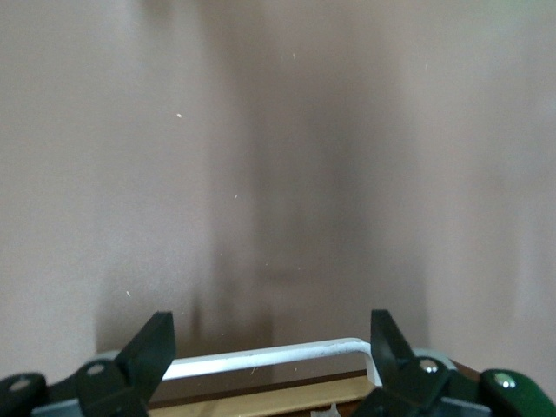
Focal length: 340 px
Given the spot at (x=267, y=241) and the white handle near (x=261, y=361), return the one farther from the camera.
The spot at (x=267, y=241).
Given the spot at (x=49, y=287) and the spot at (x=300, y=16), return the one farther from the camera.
The spot at (x=300, y=16).
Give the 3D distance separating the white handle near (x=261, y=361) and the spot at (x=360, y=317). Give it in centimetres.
16.5 cm.
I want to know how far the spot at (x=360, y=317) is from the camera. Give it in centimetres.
38.5 cm.
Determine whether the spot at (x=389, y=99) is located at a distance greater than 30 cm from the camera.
Yes.
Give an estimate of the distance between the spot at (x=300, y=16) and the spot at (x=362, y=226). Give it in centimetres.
26.1 cm.
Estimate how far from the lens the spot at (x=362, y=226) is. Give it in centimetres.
39.6 cm.
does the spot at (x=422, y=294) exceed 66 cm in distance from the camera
No.
